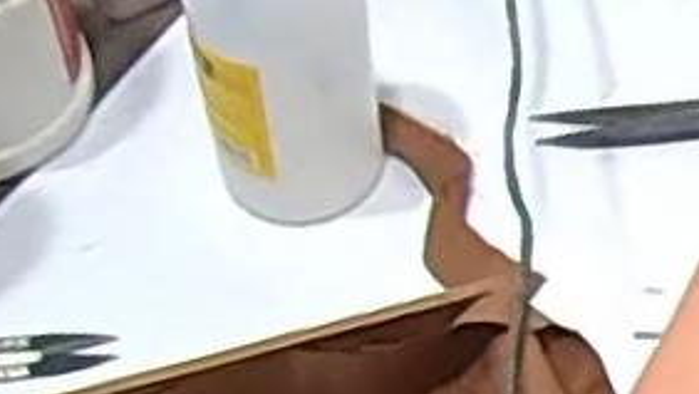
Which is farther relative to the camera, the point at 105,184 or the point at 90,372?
the point at 105,184

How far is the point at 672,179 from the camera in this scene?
0.748 meters

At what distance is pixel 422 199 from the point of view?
0.777 metres

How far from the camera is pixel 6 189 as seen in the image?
805mm

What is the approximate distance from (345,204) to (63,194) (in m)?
0.142

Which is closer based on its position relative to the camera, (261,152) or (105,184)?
(261,152)

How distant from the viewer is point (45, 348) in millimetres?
721

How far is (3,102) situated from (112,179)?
0.066 metres

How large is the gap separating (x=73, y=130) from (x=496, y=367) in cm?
37.2

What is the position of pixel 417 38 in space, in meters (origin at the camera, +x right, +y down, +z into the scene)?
(0.038, -0.087, 0.862)

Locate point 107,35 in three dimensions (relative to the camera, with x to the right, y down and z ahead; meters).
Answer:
(-0.138, -0.092, 0.903)

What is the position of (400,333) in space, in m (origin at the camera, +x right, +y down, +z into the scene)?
(0.017, 0.045, 0.521)

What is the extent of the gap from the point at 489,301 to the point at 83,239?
0.309 m

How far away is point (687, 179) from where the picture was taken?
29.41 inches

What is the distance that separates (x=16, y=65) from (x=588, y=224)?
29.0 cm

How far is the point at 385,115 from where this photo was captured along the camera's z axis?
81.0 centimetres

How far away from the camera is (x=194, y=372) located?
518mm

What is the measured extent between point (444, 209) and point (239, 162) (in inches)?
3.85

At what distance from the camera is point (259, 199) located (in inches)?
29.48

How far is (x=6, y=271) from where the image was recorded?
763 mm
